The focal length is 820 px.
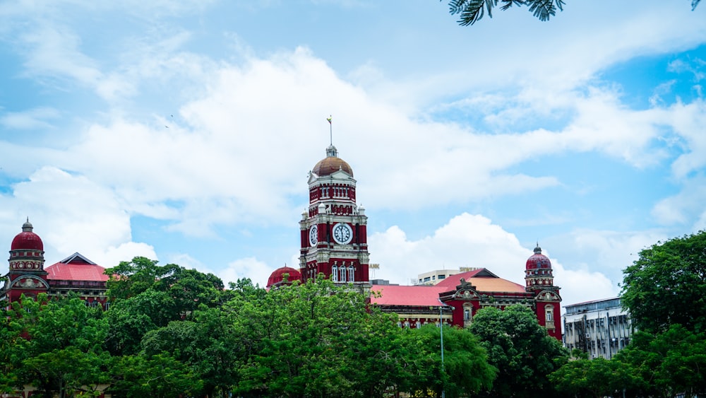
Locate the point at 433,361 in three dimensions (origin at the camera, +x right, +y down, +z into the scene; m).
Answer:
(6.16, 12.37, 62.81)

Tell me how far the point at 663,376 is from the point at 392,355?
22.5m

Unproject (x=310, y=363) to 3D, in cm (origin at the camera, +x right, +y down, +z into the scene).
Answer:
(-286, 1096, 5516)

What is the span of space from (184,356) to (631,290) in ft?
125

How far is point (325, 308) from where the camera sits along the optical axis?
60844 mm

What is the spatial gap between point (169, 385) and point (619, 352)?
3870cm

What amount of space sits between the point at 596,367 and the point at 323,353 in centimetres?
2694

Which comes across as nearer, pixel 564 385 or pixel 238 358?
pixel 238 358

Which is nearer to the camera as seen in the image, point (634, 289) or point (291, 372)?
point (291, 372)

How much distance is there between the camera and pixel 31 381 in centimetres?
5947

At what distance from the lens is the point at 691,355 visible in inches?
2418

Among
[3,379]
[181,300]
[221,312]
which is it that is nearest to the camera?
[3,379]

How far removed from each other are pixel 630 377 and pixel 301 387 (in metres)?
29.1

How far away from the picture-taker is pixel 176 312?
77.2 meters

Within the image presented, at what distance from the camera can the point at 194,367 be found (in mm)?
62750

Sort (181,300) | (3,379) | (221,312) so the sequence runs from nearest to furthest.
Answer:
1. (3,379)
2. (221,312)
3. (181,300)

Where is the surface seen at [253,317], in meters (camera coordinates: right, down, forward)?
(-7.41, 8.75, 61.19)

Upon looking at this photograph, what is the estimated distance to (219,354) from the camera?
206 feet

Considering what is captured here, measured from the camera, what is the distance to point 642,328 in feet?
234

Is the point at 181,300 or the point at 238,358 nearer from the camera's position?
the point at 238,358

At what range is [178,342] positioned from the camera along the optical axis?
66.1m

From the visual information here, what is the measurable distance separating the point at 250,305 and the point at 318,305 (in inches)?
201

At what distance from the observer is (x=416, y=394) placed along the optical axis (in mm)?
68312
